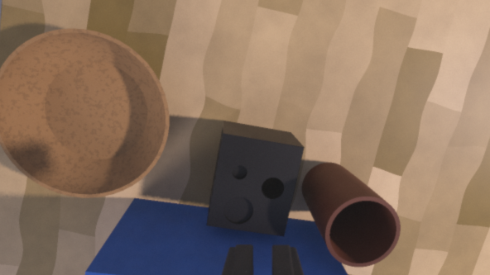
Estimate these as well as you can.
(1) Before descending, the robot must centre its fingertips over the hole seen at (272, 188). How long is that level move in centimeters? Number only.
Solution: 2
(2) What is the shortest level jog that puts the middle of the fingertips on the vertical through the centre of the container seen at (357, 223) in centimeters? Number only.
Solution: 9
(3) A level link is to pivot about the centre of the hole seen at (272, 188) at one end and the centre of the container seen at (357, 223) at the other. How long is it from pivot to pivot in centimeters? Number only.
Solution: 7
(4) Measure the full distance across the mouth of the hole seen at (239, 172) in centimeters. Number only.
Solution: 1
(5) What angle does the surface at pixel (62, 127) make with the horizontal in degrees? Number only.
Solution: 0
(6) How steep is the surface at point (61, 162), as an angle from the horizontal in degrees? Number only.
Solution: 49
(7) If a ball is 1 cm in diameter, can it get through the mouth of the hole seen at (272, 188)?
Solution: Yes
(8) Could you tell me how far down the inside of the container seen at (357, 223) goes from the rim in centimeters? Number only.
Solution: 9
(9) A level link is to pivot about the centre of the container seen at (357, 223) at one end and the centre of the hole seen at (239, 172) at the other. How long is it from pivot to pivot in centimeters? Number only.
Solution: 10
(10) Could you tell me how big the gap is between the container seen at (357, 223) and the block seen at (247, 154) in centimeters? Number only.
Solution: 2
